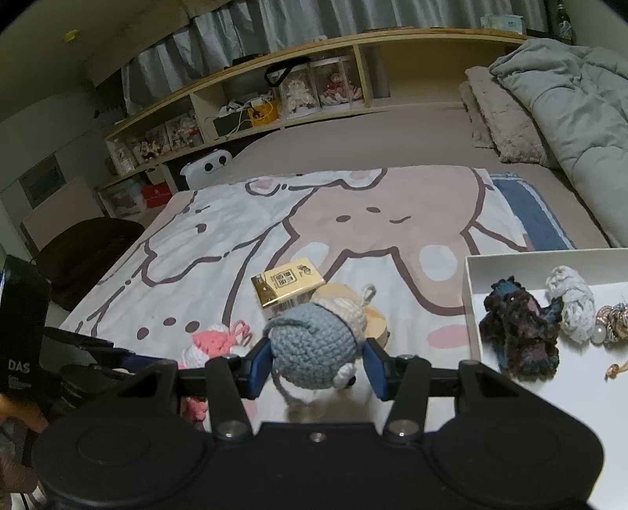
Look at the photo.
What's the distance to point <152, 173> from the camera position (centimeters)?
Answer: 130.9 cm
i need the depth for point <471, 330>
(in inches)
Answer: 8.7 in
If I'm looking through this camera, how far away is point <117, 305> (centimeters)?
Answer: 38.2 cm
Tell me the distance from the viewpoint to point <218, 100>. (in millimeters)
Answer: 1136 mm
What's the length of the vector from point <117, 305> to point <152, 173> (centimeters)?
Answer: 123.2 cm
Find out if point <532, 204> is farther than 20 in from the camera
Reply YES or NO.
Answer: NO
